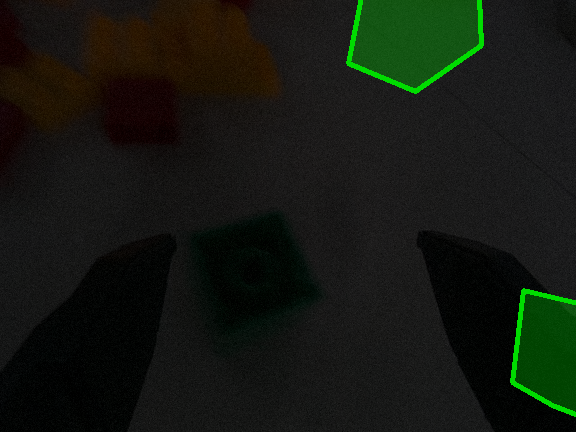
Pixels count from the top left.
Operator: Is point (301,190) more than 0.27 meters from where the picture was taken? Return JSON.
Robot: {"result": false}
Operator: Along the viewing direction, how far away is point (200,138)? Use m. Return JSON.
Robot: {"result_m": 0.179}
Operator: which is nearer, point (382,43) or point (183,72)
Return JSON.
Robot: {"result": "point (183,72)"}
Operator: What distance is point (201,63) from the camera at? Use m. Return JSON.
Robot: {"result_m": 0.177}
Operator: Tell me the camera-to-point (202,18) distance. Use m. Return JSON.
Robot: {"result_m": 0.181}
